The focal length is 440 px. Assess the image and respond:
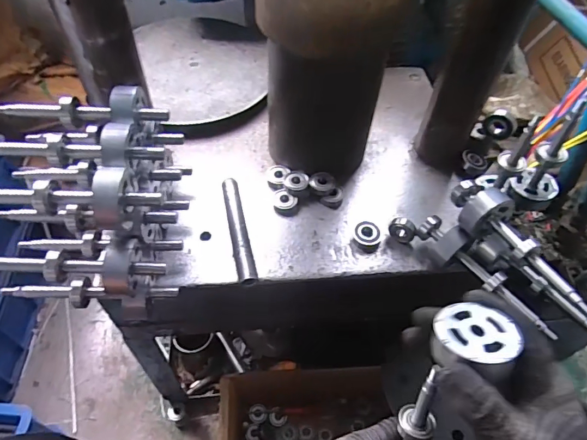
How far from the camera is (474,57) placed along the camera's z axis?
19.07 inches

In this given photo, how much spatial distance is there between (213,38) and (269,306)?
0.49m

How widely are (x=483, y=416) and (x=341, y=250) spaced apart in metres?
0.26

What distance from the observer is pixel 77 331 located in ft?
2.92

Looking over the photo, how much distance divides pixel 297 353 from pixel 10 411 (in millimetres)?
469

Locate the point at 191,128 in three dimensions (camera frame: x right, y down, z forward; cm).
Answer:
(-14.2, -12.8, 60.7)

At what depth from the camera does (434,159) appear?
1.921ft

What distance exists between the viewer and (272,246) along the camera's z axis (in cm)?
49.5

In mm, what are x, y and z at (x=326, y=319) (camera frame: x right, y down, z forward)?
(63, 189, 823)

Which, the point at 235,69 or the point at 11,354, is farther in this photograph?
the point at 11,354

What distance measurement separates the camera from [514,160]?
1.612 feet

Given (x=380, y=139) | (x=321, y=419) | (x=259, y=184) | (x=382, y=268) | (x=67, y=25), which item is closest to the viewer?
(x=67, y=25)

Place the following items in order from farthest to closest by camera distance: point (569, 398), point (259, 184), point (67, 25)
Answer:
point (259, 184) → point (67, 25) → point (569, 398)

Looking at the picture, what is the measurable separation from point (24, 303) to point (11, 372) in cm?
13.7

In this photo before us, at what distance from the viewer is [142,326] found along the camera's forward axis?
1.717 ft

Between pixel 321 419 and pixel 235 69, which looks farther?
pixel 321 419

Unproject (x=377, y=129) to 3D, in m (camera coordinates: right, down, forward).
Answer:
(0.121, -0.130, 0.623)

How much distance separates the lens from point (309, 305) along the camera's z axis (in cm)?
83.3

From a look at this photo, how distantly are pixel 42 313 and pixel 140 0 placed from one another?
717 mm

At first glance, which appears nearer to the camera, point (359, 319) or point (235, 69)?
point (235, 69)

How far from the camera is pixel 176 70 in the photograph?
2.148 feet

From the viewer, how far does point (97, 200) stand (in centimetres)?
33.6

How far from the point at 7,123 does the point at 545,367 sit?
104.4 cm
